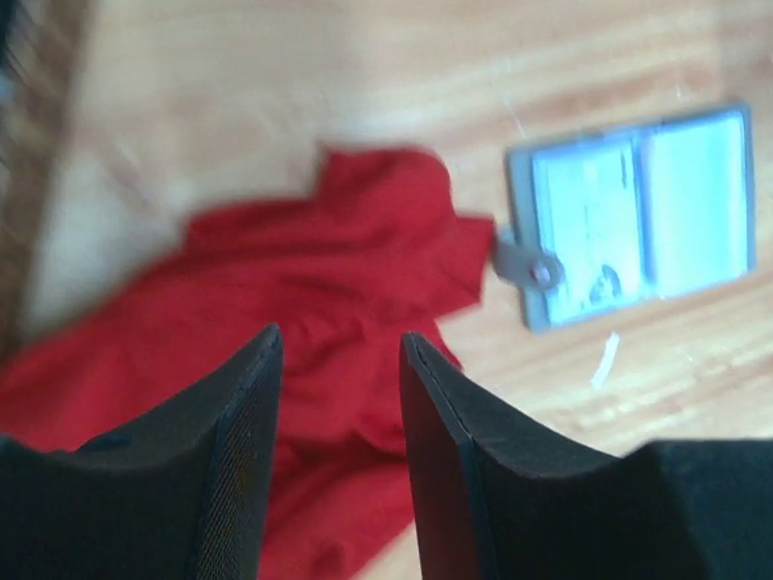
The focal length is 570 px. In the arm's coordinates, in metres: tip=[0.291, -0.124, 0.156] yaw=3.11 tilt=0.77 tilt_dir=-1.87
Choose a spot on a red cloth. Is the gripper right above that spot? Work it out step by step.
Red cloth: pixel (350, 263)
Going straight down, the gripper lands at: (287, 280)
Gap right in the image ≈ 0.028 m
Gap up in the image ≈ 0.007 m
Image right, in the arm's axes = (cos(yaw), sin(yaw)) = (cos(3.11), sin(3.11)) = (-1.000, 0.032)
Image up, in the arm's axes = (-sin(yaw), cos(yaw)) = (-0.032, -1.000)
Move = gap right × image right + gap up × image up = 0.028 × (-1.000, 0.032) + 0.007 × (-0.032, -1.000) = (-0.028, -0.006) m
New position = tip + move = (0.291, -0.124) + (-0.028, -0.006) = (0.263, -0.130) m
Length of the move = √((-0.028)² + (-0.006)²) = 0.029 m
Lined up (within 0.02 m)? 0.029 ≥ 0.02, so no
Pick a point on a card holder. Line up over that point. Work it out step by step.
Card holder: pixel (634, 217)
Going straight down, the gripper lands at: (287, 280)
Gap right in the image ≈ 0.201 m
Gap up in the image ≈ 0.026 m
Image right, in the arm's axes = (cos(yaw), sin(yaw)) = (cos(3.11), sin(3.11)) = (-1.000, 0.032)
Image up, in the arm's axes = (-sin(yaw), cos(yaw)) = (-0.032, -1.000)
Move = gap right × image right + gap up × image up = 0.201 × (-1.000, 0.032) + 0.026 × (-0.032, -1.000) = (-0.202, -0.020) m
New position = tip + move = (0.291, -0.124) + (-0.202, -0.020) = (0.089, -0.144) m
Length of the move = √((-0.202)² + (-0.020)²) = 0.203 m
Lined up before the move (within 0.02 m)? 0.203 ≥ 0.02, so no
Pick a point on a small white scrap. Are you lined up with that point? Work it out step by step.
Small white scrap: pixel (615, 338)
Going straight down, the gripper lands at: (287, 280)
Gap right in the image ≈ 0.208 m
Gap up in the image ≈ -0.048 m
Image right, in the arm's axes = (cos(yaw), sin(yaw)) = (cos(3.11), sin(3.11)) = (-1.000, 0.032)
Image up, in the arm's axes = (-sin(yaw), cos(yaw)) = (-0.032, -1.000)
Move = gap right × image right + gap up × image up = 0.208 × (-1.000, 0.032) + (-0.048) × (-0.032, -1.000) = (-0.206, 0.055) m
New position = tip + move = (0.291, -0.124) + (-0.206, 0.055) = (0.085, -0.069) m
Length of the move = √((-0.206)² + 0.055²) = 0.213 m
Lined up (within 0.02 m)? 0.213 ≥ 0.02, so no
